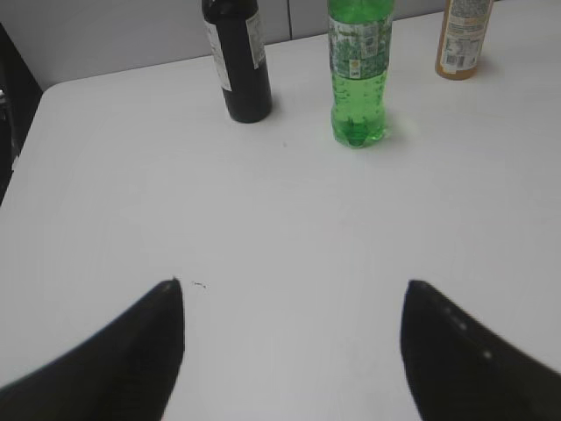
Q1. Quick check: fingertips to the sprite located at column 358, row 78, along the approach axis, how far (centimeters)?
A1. 33.6 cm.

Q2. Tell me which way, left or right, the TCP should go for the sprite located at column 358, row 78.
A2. Right.

